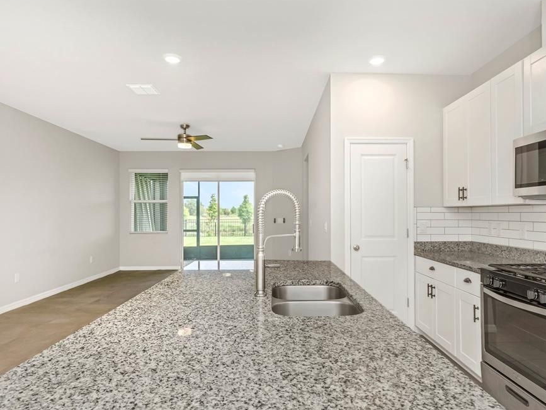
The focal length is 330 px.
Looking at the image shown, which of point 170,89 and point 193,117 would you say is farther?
point 193,117

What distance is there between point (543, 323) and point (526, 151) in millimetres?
1171

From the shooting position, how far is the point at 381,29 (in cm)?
247

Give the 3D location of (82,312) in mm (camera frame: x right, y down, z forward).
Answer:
(-2542, 1439, 4607)

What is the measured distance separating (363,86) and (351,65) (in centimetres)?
28

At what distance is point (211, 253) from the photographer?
795cm

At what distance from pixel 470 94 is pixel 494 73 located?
0.34 m

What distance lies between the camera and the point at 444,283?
2.70m

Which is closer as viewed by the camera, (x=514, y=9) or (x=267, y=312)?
(x=267, y=312)

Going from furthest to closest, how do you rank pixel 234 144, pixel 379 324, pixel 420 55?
pixel 234 144 > pixel 420 55 > pixel 379 324

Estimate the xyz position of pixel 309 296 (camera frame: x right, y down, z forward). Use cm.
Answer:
(21, 51, 185)

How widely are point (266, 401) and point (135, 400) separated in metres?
0.27

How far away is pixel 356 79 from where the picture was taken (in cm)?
332

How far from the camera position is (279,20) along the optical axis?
2395 millimetres

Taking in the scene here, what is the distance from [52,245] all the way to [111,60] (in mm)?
3773

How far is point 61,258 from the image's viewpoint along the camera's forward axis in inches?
229

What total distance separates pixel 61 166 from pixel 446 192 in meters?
5.86

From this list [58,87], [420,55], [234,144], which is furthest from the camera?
[234,144]

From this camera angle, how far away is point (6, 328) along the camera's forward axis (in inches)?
157

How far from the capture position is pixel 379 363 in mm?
830

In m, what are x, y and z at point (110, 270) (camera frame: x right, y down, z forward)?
(-3.51, 1.43, 7.45)

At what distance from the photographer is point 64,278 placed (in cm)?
589

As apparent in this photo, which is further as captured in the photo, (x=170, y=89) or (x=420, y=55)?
(x=170, y=89)
